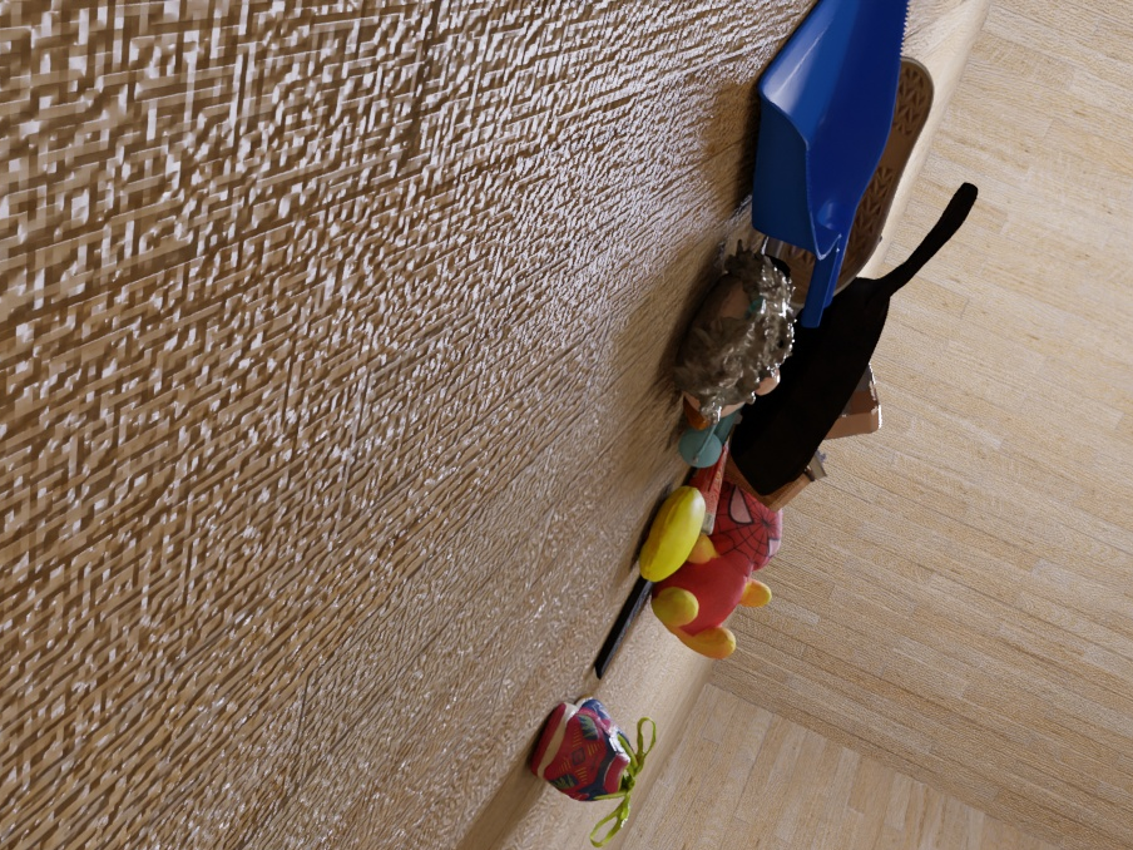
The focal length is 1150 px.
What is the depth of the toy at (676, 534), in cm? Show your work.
Endpoints: (695, 488), (652, 582)
Actual span: about 9.5 cm
Span in the image = sqrt((695 - 652)^2 + (582 - 488)^2) = 103 px
Depth = focal length * actual span / span in the image = 1150 * 9.5 / 103 = 106.1 cm
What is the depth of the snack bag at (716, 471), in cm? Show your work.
Endpoints: (738, 408), (709, 534)
Actual span: about 13.2 cm
Span in the image = sqrt((738 - 709)^2 + (534 - 408)^2) = 129 px
Depth = focal length * actual span / span in the image = 1150 * 13.2 / 129 = 117.7 cm
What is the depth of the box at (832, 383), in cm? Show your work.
Endpoints: (830, 304), (815, 478)
Actual span: about 18.7 cm
Span in the image = sqrt((830 - 815)^2 + (478 - 304)^2) = 175 px
Depth = focal length * actual span / span in the image = 1150 * 18.7 / 175 = 122.9 cm
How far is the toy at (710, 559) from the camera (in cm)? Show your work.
Endpoints: (766, 506), (675, 637)
Actual span: about 17.9 cm
Span in the image = sqrt((766 - 675)^2 + (637 - 506)^2) = 160 px
Depth = focal length * actual span / span in the image = 1150 * 17.9 / 160 = 128.7 cm
